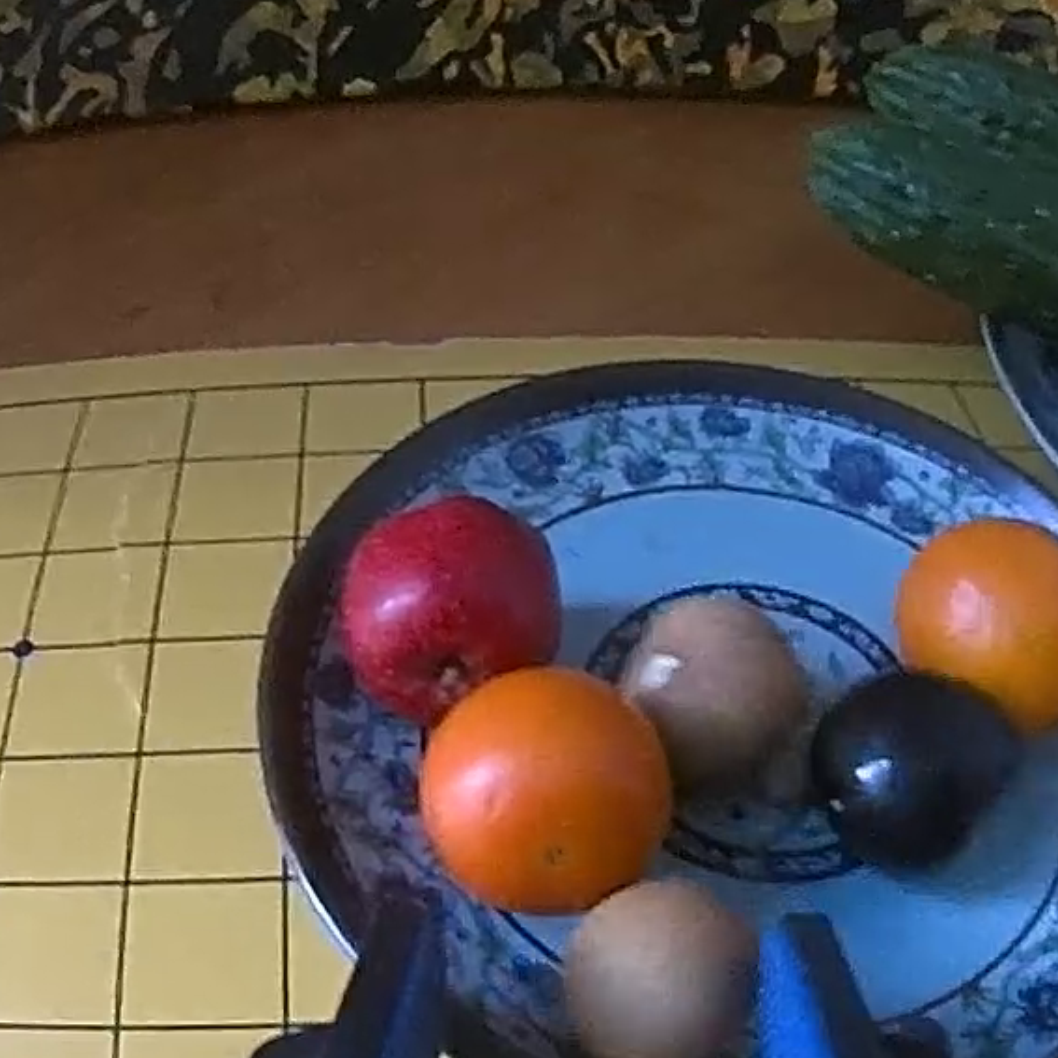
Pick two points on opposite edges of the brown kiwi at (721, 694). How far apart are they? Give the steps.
Physical span ≈ 2.6 cm
Endpoints: (671, 605), (765, 773)
Apparent span = √((765 − 671)² + (773 − 605)²) = 193 px
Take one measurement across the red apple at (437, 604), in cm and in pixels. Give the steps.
Physical span ≈ 3.1 cm
Endpoints: (347, 653), (546, 547)
Apparent span = √((546 − 347)² + (653 − 547)²) = 225 px
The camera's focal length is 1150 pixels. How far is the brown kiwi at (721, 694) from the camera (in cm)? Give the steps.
Depth = focal length × physical span / apparent span = 1150 × 2.6 / 193 = 15.5 cm
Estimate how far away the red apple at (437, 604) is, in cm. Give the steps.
Depth = focal length × physical span / apparent span = 1150 × 3.1 / 225 = 15.8 cm
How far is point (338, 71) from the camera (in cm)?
31.7
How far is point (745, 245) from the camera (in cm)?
28.5
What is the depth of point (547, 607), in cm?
15.8
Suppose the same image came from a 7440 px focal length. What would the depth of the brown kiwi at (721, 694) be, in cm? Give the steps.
Depth = focal length × physical span / apparent span = 7440 × 2.6 / 193 = 100.2 cm
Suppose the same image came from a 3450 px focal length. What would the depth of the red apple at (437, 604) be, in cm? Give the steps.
Depth = focal length × physical span / apparent span = 3450 × 3.1 / 225 = 47.5 cm
